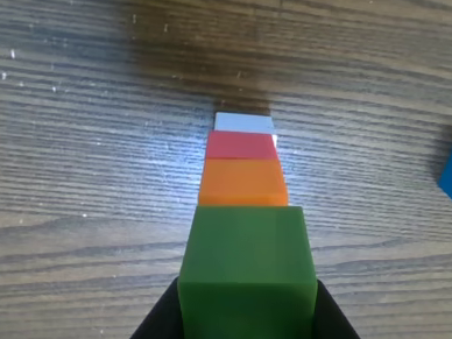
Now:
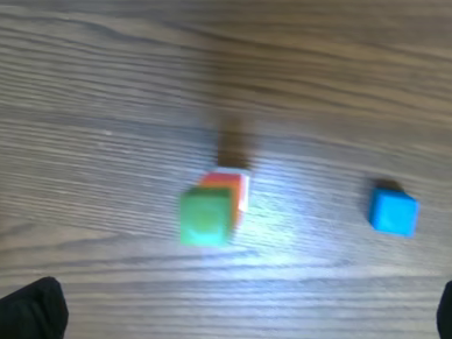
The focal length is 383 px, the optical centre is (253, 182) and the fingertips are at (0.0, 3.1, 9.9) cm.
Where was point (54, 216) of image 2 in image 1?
out of view
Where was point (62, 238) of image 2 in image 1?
out of view
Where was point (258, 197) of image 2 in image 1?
[281, 157]
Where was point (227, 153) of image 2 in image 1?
[231, 88]
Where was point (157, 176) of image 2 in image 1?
[115, 128]
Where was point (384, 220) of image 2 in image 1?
out of view
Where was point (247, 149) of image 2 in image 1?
[266, 83]
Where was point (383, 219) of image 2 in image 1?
out of view
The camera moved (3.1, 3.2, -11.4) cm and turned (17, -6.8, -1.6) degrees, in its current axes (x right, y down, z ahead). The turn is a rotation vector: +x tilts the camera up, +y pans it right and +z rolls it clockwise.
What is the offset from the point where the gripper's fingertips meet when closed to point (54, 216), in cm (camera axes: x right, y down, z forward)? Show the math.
Match in image 1: out of view, so can't triangulate
Depth by eye ≈ 30.7 cm
Right of the camera ≈ -16.1 cm
Down from the camera ≈ 2.7 cm
Offset = (right, down, depth) - fingertips = (-16.1, 2.7, 30.7) - (0.0, 3.1, 9.9) = (-16.1, -0.4, 20.8) cm
Would the fingertips close on that exact spot? no
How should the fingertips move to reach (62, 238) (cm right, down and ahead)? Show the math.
Match in image 1: out of view, so can't triangulate
Depth by eye ≈ 31.0 cm
Right of the camera ≈ -15.6 cm
Down from the camera ≈ 4.6 cm
Offset = (right, down, depth) - fingertips = (-15.6, 4.6, 31.0) - (0.0, 3.1, 9.9) = (-15.6, 1.5, 21.1) cm
Would the fingertips close on that exact spot? no
